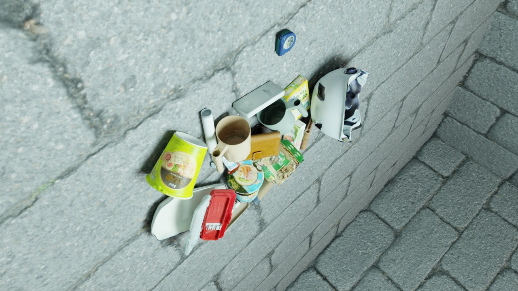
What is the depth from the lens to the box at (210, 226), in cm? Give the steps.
Edges: (233, 190), (185, 255)
Real size across the line of sight ~ 22.9 cm
Size in the image = sqrt((233 - 185)**2 + (255 - 190)**2) = 81 px
Focal length ~ 370 px
Depth = focal length * real size / size in the image = 370 * 22.9 / 81 = 104.6 cm
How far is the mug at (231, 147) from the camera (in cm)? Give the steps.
Edges: (223, 117), (223, 171)
Real size across the line of sight ~ 13.5 cm
Size in the image = 171 - 117 = 54 px
Depth = focal length * real size / size in the image = 370 * 13.5 / 54 = 92.5 cm
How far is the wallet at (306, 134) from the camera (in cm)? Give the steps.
Edges: (311, 119), (302, 150)
Real size across the line of sight ~ 11.0 cm
Size in the image = sqrt((311 - 302)**2 + (150 - 119)**2) = 32 px
Depth = focal length * real size / size in the image = 370 * 11.0 / 32 = 127.2 cm
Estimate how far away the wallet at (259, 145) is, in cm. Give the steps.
Edges: (243, 159), (278, 154)
Real size across the line of sight ~ 10.0 cm
Size in the image = sqrt((278 - 243)**2 + (159 - 154)**2) = 35 px
Depth = focal length * real size / size in the image = 370 * 10.0 / 35 = 105.7 cm
